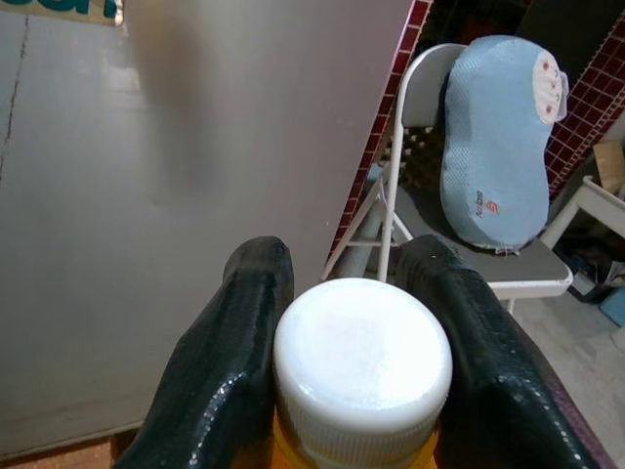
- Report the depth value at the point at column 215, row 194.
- About 38 centimetres.
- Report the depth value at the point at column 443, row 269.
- About 8 centimetres.
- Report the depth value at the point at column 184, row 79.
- About 30 centimetres.
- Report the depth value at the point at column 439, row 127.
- About 90 centimetres.
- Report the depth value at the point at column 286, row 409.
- About 6 centimetres.
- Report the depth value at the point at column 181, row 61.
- About 29 centimetres.
